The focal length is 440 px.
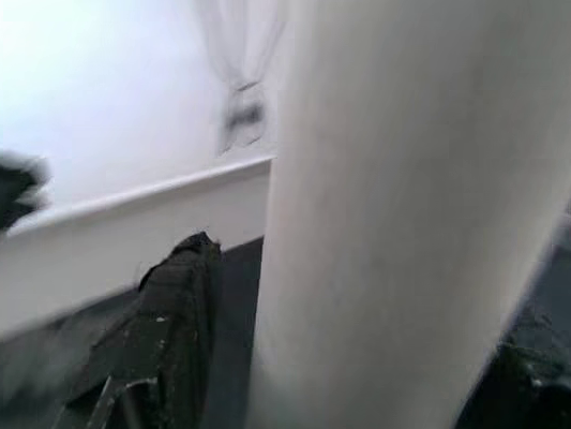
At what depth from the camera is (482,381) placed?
6.9 centimetres

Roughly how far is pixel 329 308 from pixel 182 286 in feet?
0.104

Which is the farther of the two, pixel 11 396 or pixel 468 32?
pixel 11 396

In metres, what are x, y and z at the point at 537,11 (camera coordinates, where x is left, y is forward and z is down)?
(-0.020, 0.035, -0.016)

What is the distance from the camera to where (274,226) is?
6.0cm

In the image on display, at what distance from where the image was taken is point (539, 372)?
0.202 ft

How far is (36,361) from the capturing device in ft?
0.808

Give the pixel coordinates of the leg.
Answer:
[385, 200]

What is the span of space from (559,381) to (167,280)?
0.205 ft

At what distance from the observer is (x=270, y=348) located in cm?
6.5

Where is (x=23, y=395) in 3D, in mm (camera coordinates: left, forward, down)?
(139, 231, 96)

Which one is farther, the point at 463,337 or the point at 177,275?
the point at 177,275

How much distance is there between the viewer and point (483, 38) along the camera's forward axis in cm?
3.6

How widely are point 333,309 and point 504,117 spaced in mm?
30

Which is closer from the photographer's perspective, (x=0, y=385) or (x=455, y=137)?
(x=455, y=137)

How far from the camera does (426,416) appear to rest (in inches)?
2.45

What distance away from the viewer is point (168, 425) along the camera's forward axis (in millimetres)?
65

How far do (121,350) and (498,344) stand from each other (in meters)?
0.055
